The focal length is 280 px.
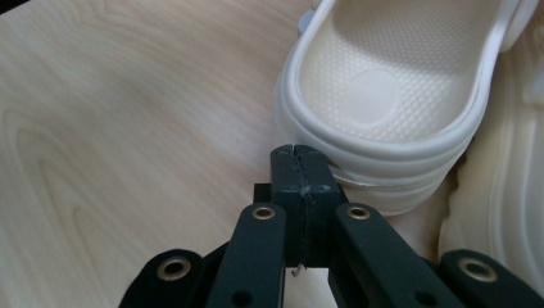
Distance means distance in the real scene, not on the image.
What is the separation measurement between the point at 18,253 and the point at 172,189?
8.7 centimetres

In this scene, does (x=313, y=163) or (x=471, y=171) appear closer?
(x=313, y=163)

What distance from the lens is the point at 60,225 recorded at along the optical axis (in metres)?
0.157

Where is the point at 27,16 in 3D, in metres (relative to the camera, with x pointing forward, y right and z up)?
(0.277, -0.243, 0.137)

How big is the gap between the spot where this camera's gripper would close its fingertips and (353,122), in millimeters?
33

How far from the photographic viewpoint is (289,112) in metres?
0.109

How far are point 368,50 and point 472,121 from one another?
0.068 m

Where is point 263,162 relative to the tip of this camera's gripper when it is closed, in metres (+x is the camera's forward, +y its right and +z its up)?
(0.056, -0.014, 0.001)

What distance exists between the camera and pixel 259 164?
0.168 metres

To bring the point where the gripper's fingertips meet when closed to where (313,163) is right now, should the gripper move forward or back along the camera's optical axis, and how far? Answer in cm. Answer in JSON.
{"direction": "back", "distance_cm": 2.2}

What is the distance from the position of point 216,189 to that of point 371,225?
0.360ft

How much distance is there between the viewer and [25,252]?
15.1 centimetres

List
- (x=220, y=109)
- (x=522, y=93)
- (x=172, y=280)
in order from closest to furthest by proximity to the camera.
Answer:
(x=172, y=280) < (x=522, y=93) < (x=220, y=109)

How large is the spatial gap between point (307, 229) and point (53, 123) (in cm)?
21.0

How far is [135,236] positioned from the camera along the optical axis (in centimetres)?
15.0

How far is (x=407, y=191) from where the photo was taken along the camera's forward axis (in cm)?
11.0

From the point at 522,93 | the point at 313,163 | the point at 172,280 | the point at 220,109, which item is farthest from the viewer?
the point at 220,109

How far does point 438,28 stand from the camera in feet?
0.454

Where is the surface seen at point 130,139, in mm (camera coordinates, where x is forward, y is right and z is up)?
(186, -94, 10)

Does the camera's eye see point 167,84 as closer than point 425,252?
No

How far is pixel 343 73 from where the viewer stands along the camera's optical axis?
13.8cm

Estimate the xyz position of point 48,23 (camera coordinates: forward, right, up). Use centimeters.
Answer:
(26.8, -21.6, 12.6)

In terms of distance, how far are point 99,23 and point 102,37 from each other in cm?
2.5

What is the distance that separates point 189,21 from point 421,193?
0.774ft

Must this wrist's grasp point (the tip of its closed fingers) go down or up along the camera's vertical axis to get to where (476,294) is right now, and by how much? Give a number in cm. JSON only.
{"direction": "down", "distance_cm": 1.9}

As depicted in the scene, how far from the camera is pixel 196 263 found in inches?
2.29

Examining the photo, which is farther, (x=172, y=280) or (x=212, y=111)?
(x=212, y=111)
